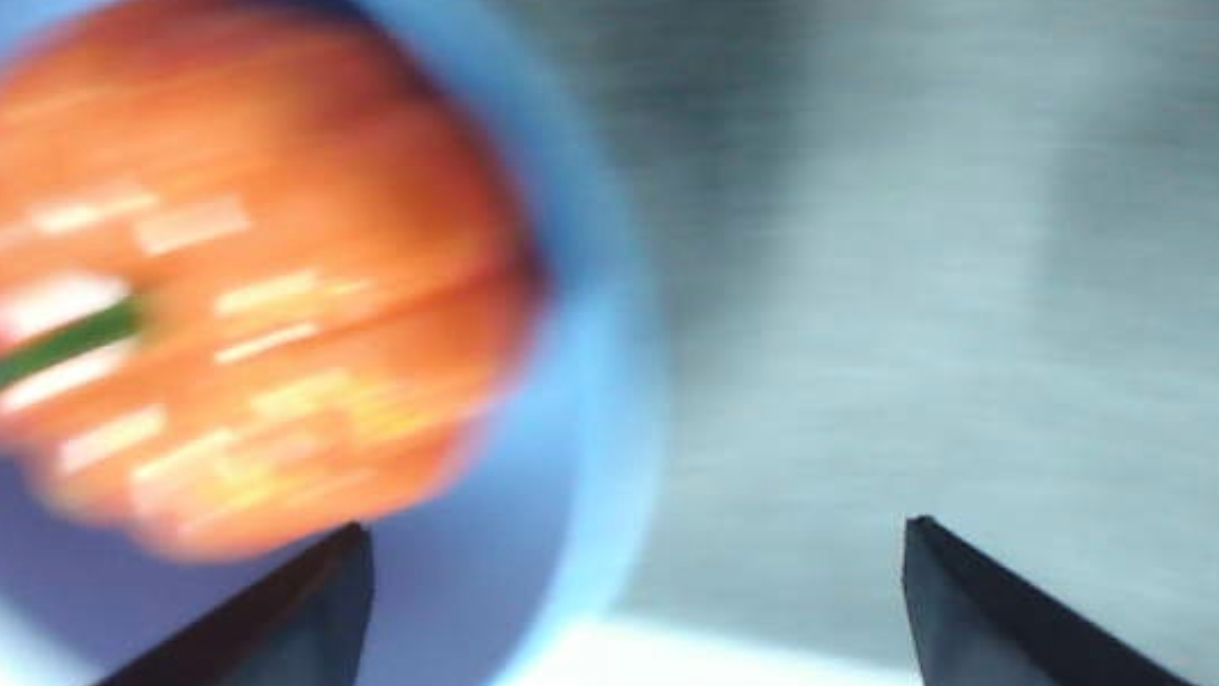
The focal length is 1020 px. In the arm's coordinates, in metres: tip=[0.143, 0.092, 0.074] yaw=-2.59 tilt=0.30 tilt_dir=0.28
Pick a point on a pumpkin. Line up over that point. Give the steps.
Pumpkin: at (217, 272)
Going straight down, the gripper lands at: (735, 389)
Gap right in the image ≈ -0.059 m
Gap up in the image ≈ 0.029 m
Image right, in the arm's axes = (cos(yaw), sin(yaw)) = (cos(-2.59), sin(-2.59)) = (-0.852, -0.524)
Image up, in the arm's axes = (-sin(yaw), cos(yaw)) = (0.524, -0.852)
Move = gap right * image right + gap up * image up = -0.059 * (-0.852, -0.524) + 0.029 * (0.524, -0.852) = (0.065, 0.006) m
New position = tip + move = (0.143, 0.092) + (0.065, 0.006) = (0.208, 0.098) m
Distance to move = sqrt(0.065^2 + 0.006^2) = 0.065 m
Lined up to begin with (within 0.02 m)? 0.065 >= 0.02, so no
